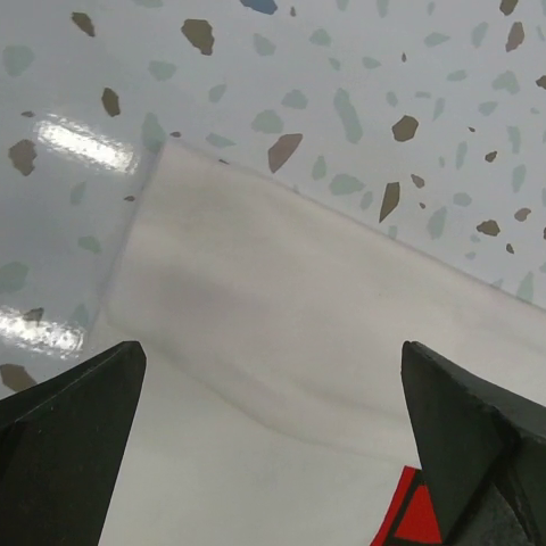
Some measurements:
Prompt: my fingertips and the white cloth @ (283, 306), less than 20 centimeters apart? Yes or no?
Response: yes

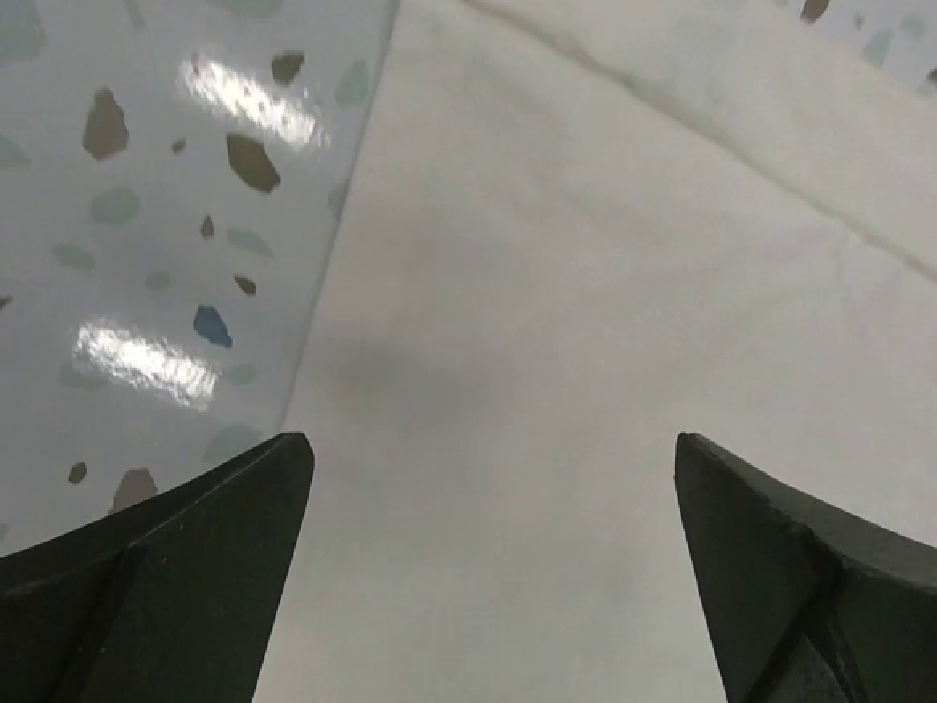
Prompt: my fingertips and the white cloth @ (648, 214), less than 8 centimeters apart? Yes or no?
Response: no

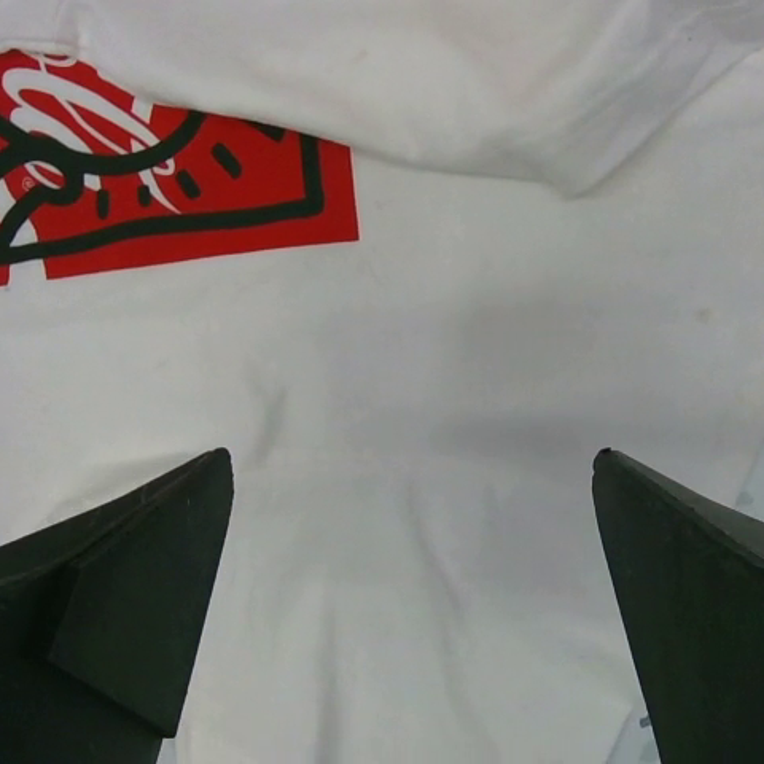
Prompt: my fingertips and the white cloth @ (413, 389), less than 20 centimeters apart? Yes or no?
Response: yes

